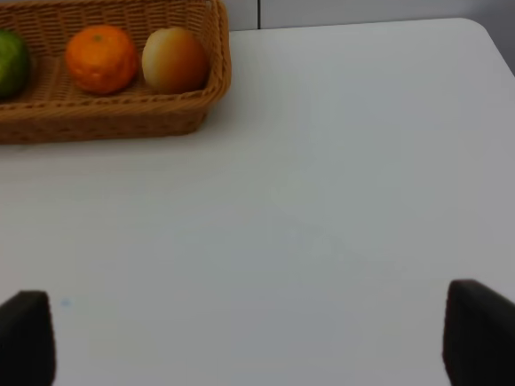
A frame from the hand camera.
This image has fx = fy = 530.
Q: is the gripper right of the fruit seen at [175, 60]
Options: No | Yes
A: Yes
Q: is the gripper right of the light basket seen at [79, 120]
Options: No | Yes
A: Yes
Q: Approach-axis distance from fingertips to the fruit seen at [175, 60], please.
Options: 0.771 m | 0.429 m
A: 0.429 m
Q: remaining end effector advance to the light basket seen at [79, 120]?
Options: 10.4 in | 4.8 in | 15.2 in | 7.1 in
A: 15.2 in
